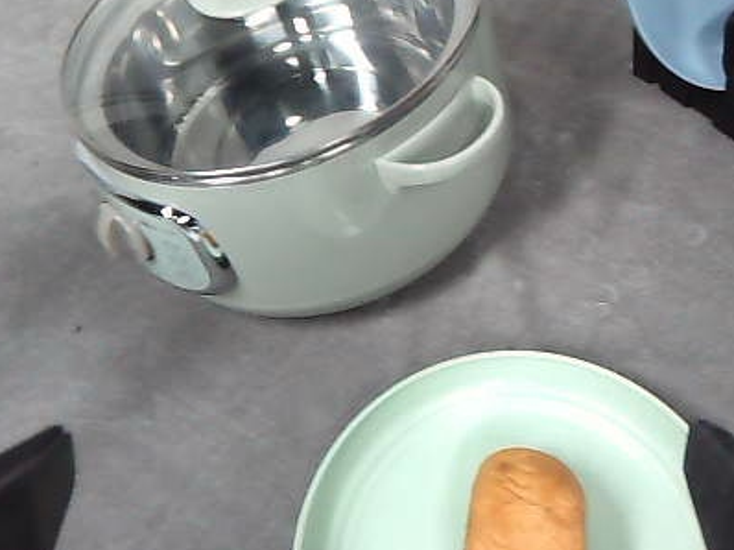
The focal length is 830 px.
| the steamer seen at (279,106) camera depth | 0.575 m |
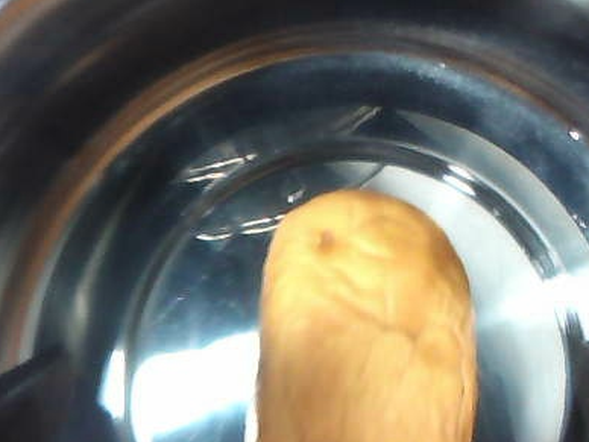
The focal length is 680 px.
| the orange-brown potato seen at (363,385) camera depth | 0.138 m |
